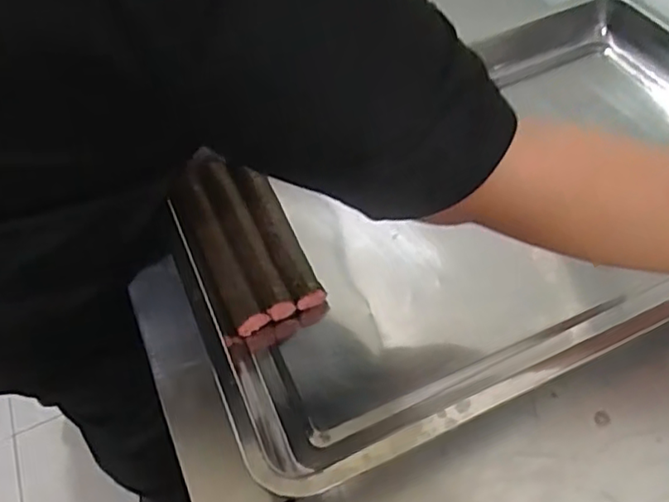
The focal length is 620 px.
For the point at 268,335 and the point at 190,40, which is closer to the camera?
the point at 190,40

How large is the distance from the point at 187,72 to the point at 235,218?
251 millimetres

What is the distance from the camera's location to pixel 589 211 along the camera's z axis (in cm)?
36.7

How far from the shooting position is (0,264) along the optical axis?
446mm

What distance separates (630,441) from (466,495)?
13.0cm

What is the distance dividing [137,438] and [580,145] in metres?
0.774

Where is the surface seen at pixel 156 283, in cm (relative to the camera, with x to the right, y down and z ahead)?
(-16.7, 3.1, 59.2)

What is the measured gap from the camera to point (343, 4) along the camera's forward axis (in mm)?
339

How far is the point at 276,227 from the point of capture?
0.580m

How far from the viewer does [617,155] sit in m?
0.345

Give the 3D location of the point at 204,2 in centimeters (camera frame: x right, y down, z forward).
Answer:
(-6.4, -12.3, 31.1)

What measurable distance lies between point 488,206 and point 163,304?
335mm

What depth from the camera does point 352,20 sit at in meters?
0.350

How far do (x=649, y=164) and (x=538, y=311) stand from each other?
0.198 m

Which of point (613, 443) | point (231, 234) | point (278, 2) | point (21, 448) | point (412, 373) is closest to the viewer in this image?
point (278, 2)

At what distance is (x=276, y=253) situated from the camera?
57.5 centimetres

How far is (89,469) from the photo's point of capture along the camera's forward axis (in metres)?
1.383

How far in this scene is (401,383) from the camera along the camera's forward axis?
1.640ft

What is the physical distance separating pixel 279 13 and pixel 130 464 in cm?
83.5

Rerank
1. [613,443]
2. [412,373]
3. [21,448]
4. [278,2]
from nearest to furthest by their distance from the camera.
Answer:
[278,2], [613,443], [412,373], [21,448]

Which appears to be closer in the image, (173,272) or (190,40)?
(190,40)

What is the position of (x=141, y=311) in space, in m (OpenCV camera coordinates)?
(-0.179, 0.057, 0.585)

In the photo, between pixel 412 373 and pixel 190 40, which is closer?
pixel 190 40
